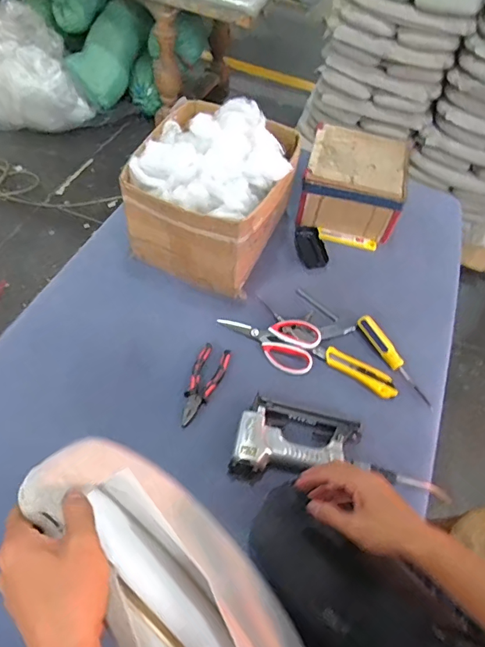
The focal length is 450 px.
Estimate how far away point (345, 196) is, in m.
0.950
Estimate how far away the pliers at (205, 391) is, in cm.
76.3
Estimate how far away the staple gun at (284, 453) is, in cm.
69.7
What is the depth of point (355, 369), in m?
0.800
